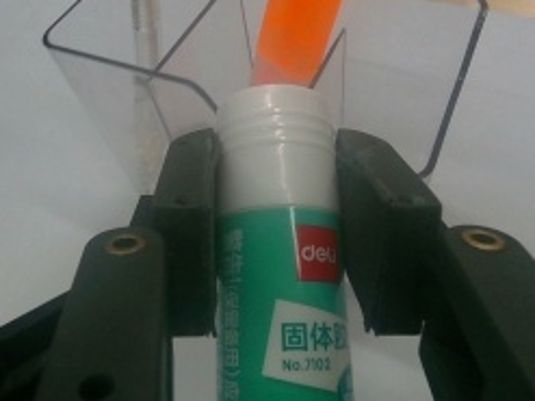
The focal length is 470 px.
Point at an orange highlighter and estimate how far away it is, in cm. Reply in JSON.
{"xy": [299, 5], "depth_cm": 14.3}
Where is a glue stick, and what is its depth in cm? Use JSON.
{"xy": [278, 239], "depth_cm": 8.9}
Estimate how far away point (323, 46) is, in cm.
15.4
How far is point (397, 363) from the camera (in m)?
0.176
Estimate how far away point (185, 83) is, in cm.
13.4
